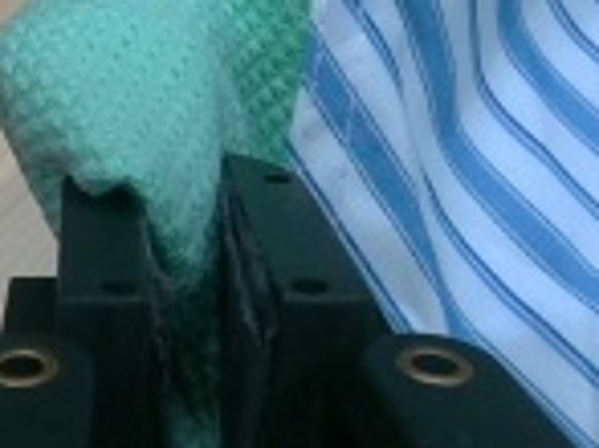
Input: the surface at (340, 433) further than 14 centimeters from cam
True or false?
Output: False
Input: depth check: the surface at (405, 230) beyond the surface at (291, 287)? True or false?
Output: True
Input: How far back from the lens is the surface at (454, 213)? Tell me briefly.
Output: Approximately 11.3 centimeters.
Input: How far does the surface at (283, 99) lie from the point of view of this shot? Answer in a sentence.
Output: It's about 11.2 centimeters away.
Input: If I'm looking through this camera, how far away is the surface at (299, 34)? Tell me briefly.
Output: 11.1 centimeters.
